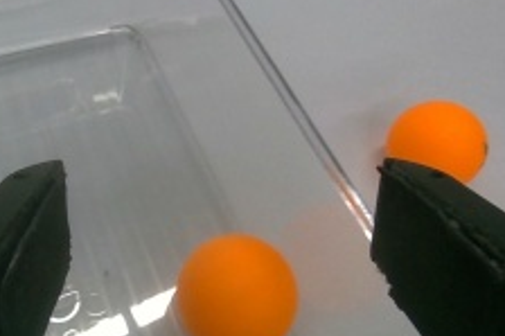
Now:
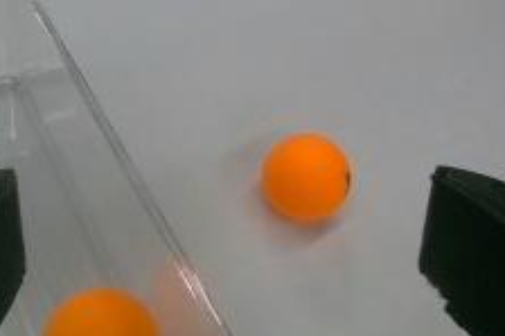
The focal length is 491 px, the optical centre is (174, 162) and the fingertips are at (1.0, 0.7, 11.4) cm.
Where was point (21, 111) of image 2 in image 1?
[137, 62]
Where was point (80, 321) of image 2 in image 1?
[214, 267]
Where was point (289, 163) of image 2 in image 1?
[421, 130]
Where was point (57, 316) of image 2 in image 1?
[191, 261]
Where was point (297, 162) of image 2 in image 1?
[430, 130]
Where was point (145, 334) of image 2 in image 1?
[283, 285]
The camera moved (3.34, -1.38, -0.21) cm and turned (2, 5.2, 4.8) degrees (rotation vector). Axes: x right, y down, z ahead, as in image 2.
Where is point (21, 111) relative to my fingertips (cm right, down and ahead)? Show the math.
Match in image 1: (137, 62)
Lens distortion: small
Without the rotation = (137, 62) rotated by (-2, -5.2, -4.8) degrees = (85, 84)
Disparity in x = 85 - 21 = 64 px
Pixels from centre = 85 - 174 = -89 px
Depth = (focal length * move right - pixels from centre * move ahead) / disparity = (491 * 3.34 - (-89) * (-0.21)) / 64 = (1639.94 - 18.69) / 64 = 1621.25 / 64 = 25.3 cm
Right of the camera = (x - centre x) * depth / focal length = (21 - 174) * 25.3 / 491 = -7.9 cm
Down from the camera = (y - centre y) * depth / focal length = (111 - 162) * 25.3 / 491 = -2.6 cm
From the fingertips = (right, down, depth) - fingertips = (-7.9, -2.6, 25.3) - (1.0, 0.7, 11.4) = (-8.9, -3.3, 13.9) cm
Between the fingers? no
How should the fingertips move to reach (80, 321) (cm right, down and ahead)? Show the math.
Match in image 1: (214, 267)
Lens distortion: small
Without the rotation = (214, 267) rotated by (-2, -5.2, -4.8) degrees = (179, 283)
Disparity in x = 179 - 80 = 99 px
Pixels from centre = 179 - 174 = 5 px
Depth = (focal length * move right - pixels from centre * move ahead) / disparity = (491 * 3.34 - 5 * (-0.21)) / 99 = (1639.94 - (-1.05)) / 99 = 1640.99 / 99 = 16.6 cm
Right of the camera = (x - centre x) * depth / focal length = (80 - 174) * 16.6 / 491 = -3.2 cm
Down from the camera = (y - centre y) * depth / focal length = (321 - 162) * 16.6 / 491 = 5.4 cm
From the fingertips = (right, down, depth) - fingertips = (-3.2, 5.4, 16.6) - (1.0, 0.7, 11.4) = (-4.2, 4.7, 5.2) cm
Between the fingers? no
